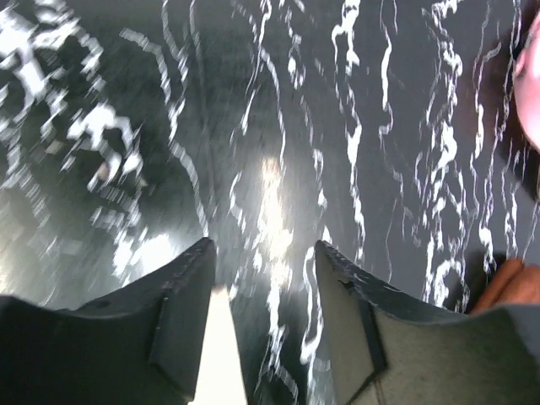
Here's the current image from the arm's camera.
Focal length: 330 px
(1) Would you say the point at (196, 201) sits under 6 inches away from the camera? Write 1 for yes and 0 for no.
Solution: 0
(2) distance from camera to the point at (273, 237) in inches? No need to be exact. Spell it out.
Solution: Ten inches
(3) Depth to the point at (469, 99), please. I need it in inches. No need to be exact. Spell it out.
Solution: Thirteen inches
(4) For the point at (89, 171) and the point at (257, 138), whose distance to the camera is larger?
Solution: The point at (257, 138)
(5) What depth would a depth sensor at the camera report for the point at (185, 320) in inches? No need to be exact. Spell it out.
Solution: Four inches
